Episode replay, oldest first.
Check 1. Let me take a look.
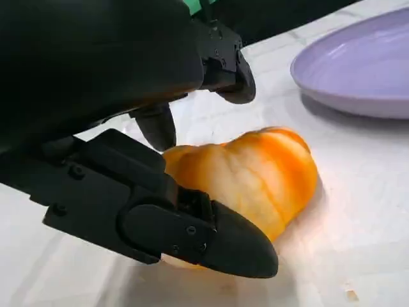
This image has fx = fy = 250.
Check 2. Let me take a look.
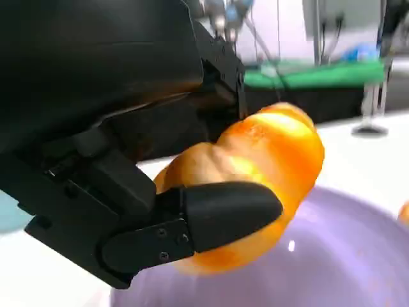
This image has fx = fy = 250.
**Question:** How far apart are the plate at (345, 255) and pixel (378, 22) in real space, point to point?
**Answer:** around 1.119 m

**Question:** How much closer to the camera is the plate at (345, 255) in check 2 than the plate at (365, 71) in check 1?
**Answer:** 0.056 m

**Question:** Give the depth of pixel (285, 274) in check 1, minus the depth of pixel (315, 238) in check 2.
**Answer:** -0.093 m

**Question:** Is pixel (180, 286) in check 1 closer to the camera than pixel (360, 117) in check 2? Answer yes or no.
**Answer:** yes

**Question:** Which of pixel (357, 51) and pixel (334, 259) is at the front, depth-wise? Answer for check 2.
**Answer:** pixel (334, 259)

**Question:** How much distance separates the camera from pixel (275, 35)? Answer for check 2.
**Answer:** around 1.820 m

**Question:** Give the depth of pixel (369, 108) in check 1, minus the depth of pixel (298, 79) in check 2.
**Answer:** -0.553 m

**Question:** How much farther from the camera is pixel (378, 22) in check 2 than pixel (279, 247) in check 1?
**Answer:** 0.827 m

